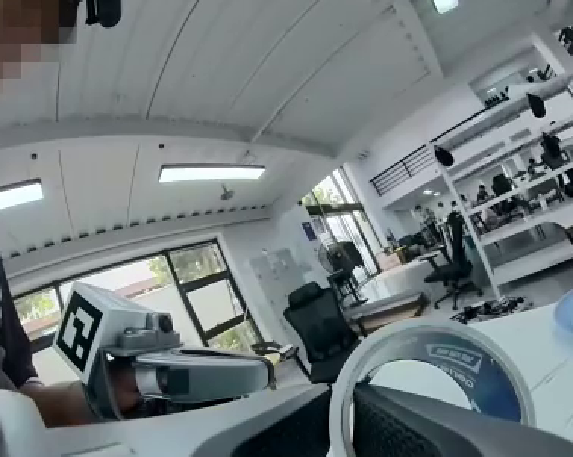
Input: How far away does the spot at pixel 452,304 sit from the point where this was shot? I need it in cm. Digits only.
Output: 222
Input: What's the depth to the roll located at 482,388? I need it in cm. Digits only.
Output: 7
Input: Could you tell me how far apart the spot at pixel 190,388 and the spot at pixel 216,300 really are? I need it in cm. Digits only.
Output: 404
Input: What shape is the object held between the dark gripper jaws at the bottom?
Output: It is ring-shaped, with a round hole in the middle.
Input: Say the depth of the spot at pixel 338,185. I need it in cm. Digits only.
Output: 595
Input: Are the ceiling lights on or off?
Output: The ceiling lights are on.
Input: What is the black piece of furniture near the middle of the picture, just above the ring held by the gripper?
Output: It is a black office chair.
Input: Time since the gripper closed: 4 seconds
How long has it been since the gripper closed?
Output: 4 seconds
